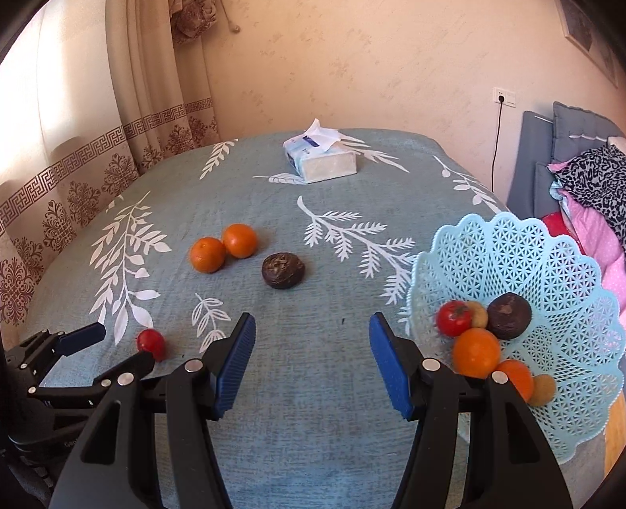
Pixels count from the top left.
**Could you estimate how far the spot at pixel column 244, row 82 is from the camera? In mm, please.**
908

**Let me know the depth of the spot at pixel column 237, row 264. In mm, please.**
256

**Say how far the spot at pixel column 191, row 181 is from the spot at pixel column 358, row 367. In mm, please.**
460

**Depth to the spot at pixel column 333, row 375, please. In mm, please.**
157

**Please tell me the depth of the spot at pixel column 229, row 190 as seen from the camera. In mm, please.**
385

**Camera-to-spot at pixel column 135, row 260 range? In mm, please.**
278

